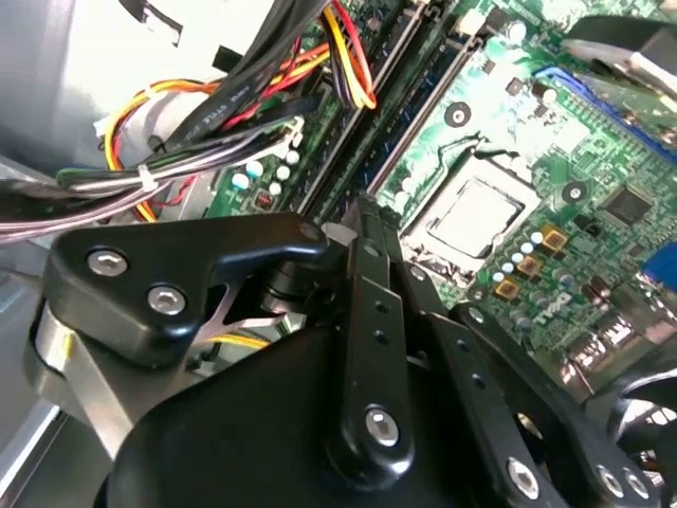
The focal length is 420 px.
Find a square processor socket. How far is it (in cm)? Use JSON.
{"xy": [471, 216], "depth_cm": 20.9}
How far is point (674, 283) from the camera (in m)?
0.222
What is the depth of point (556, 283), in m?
0.237
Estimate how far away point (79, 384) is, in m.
0.070
